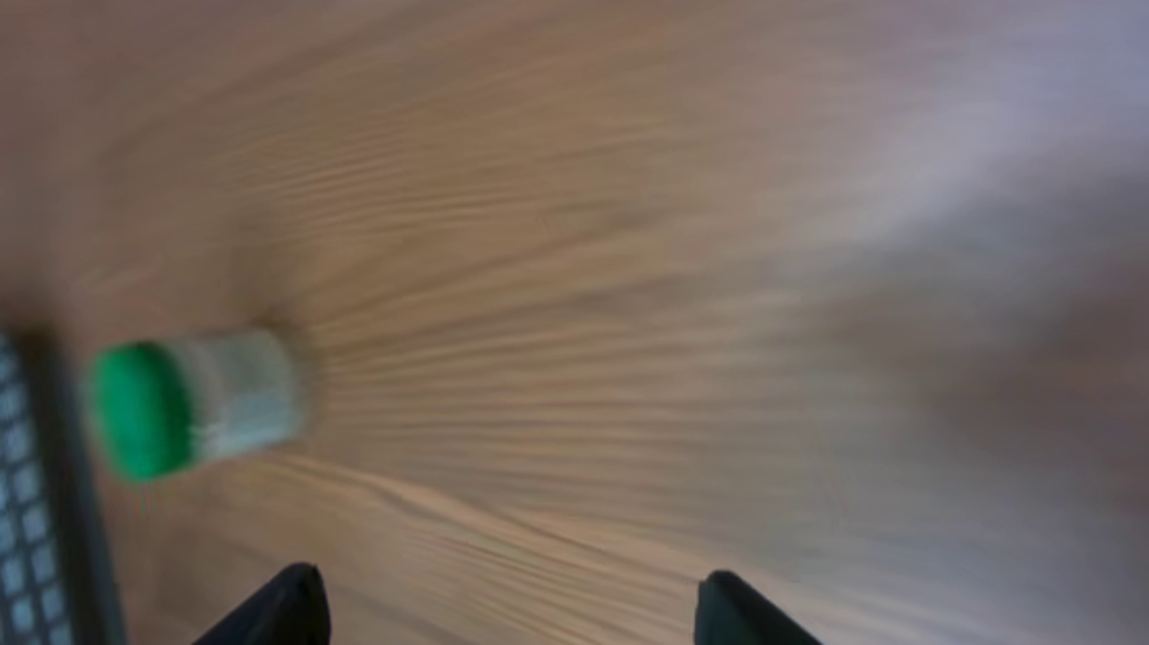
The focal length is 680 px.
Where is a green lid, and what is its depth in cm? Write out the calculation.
Position in the image: (142, 393)
Endpoints: (131, 344), (153, 477)
Span in the image = √((153 - 131)² + (477 - 344)²) = 135 px
Physical span ≈ 6.3 cm
Distance = focal length · physical span / span in the image = 680 · 6.3 / 135 = 31.7 cm
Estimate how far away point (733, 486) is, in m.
0.217
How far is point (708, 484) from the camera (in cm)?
22.2
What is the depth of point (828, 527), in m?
0.201
